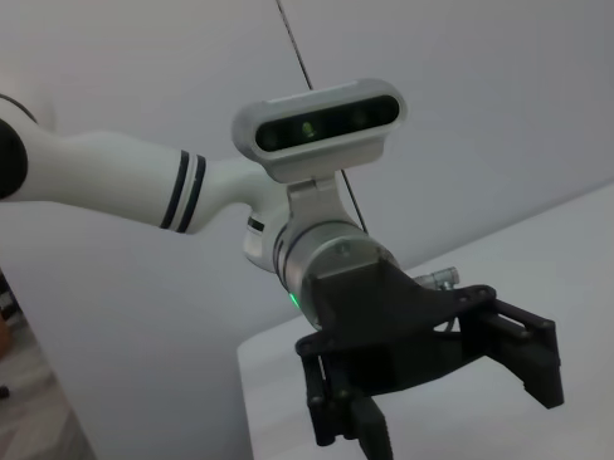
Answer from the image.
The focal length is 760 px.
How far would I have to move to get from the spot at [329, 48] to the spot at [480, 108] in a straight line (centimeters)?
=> Approx. 19.8 centimetres
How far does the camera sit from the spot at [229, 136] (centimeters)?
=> Approx. 89.5 centimetres
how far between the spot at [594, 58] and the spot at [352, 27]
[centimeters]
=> Approx. 30.1 centimetres
